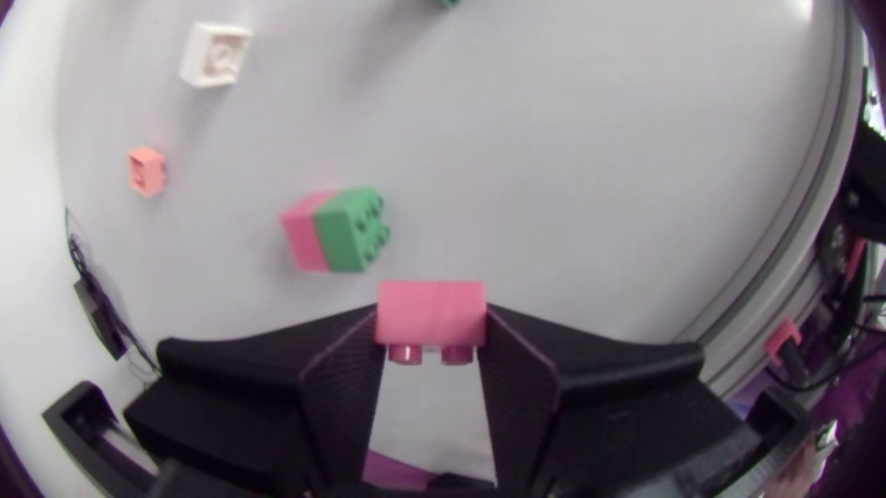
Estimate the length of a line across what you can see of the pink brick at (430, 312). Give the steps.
Actual size ≈ 1.9 cm
Endpoints: (430, 345), (431, 283)
Size in the image = √((431 - 430)² + (345 - 283)²) = 62 px
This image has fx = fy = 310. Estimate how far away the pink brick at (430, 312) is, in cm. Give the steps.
Distance from the camera = focal length × actual size / size in the image = 310 × 1.9 / 62 = 9.5 cm
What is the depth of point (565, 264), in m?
0.151
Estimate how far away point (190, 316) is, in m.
0.262
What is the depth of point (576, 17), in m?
0.102
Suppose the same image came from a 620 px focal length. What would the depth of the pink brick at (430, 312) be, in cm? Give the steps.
Distance from the camera = focal length × actual size / size in the image = 620 × 1.9 / 62 = 19.0 cm
